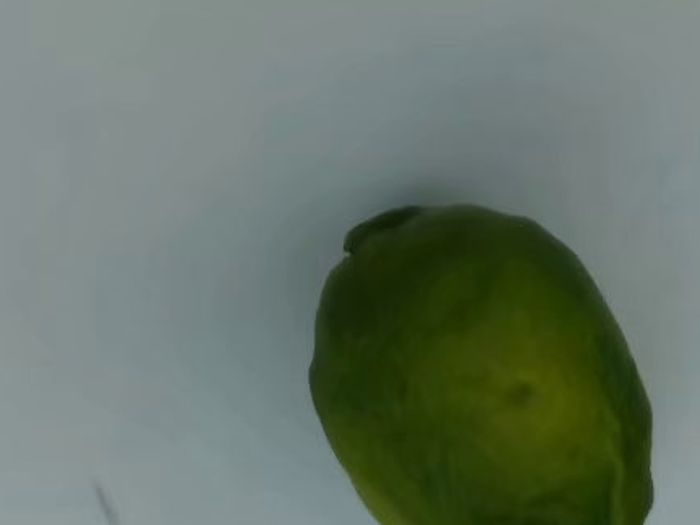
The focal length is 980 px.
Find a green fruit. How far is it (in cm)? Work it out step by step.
Position in the image: (477, 389)
Edges: (351, 477), (625, 340)
Size in pixels = √((625 - 351)² + (477 - 340)²) = 306 px
Real size ≈ 5.7 cm
Depth = focal length × real size / size in pixels = 980 × 5.7 / 306 = 18.3 cm
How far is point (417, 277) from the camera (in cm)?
17.5
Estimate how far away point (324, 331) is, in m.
0.187
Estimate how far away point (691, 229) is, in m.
0.215
